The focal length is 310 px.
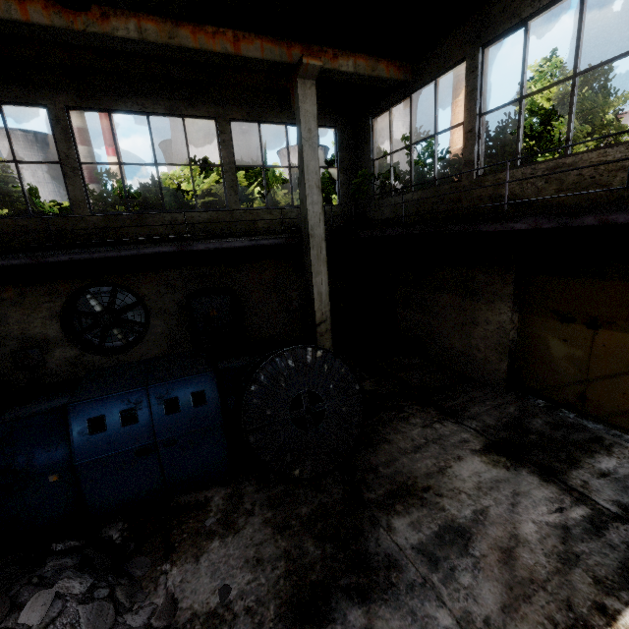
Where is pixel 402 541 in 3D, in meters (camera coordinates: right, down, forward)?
(1.15, 2.96, 4.11)

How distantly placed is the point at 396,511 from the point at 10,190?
2135 centimetres

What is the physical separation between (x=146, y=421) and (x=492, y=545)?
509 centimetres

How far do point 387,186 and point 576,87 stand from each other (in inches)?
213

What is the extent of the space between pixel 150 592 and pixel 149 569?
1.02 ft

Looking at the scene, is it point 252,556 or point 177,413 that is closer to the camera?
point 252,556

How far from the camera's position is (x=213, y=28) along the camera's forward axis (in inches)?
253

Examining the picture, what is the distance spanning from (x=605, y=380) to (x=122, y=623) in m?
8.30

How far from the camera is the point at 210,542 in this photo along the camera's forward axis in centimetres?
430

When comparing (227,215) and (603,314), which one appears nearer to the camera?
(603,314)

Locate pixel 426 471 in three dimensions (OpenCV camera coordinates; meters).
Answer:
(1.87, 2.62, 5.26)

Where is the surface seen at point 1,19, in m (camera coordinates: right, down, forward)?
(-5.17, -4.88, 5.19)

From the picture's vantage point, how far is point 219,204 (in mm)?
15281

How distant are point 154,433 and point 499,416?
6603 millimetres

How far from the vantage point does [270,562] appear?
397 centimetres

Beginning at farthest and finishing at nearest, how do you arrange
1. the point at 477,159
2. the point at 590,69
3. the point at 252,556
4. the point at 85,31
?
the point at 477,159
the point at 85,31
the point at 590,69
the point at 252,556

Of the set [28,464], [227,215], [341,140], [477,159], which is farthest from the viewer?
[341,140]

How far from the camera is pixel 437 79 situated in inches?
312

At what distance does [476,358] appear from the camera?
816 cm

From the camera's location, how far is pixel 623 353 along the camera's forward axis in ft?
18.5

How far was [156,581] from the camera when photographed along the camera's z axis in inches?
152

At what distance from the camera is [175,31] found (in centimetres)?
618

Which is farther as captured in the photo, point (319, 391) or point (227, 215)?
point (227, 215)
